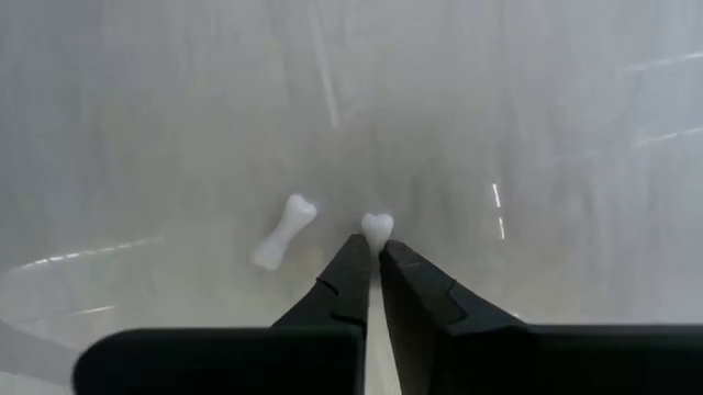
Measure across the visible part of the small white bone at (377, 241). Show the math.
Real size: about 1.3 cm
Edge pixels: (377, 214), (377, 258)
Apparent size = 258 - 214 = 44 px
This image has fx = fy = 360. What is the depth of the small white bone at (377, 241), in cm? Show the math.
Distance = focal length * real size / apparent size = 360 * 1.3 / 44 = 10.6 cm
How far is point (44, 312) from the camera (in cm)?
11.8
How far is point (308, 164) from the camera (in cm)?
10.3
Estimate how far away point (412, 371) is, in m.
0.077
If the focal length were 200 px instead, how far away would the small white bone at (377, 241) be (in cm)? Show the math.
Distance = focal length * real size / apparent size = 200 * 1.3 / 44 = 5.9 cm
